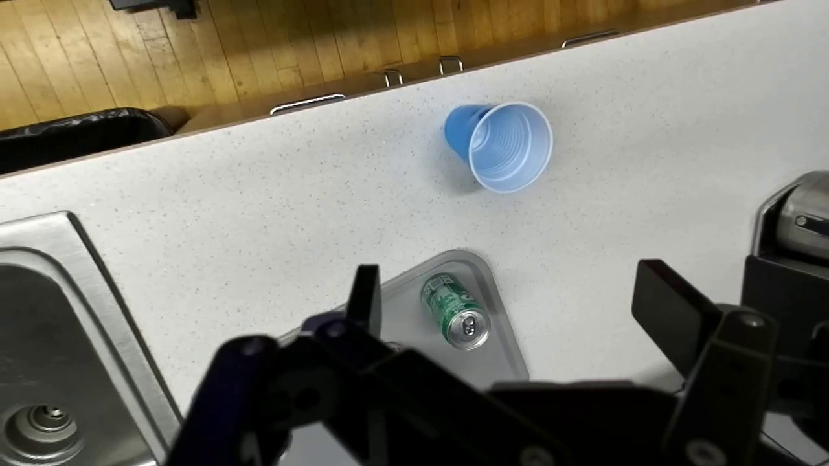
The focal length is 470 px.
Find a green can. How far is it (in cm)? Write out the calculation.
Location: (455, 311)
Edges: (436, 324), (475, 299)
Size in the image = √((475 − 436)² + (324 − 299)²) = 46 px
Actual size ≈ 5.4 cm
Depth = focal length × actual size ÷ size in the image = 470 × 5.4 ÷ 46 = 55.2 cm
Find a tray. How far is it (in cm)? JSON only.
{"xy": [497, 303], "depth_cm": 66.2}
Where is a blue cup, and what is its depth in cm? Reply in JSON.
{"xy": [502, 148], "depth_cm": 54.5}
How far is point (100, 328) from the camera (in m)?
0.52
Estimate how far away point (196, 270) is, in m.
0.53
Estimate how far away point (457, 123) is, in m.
0.53
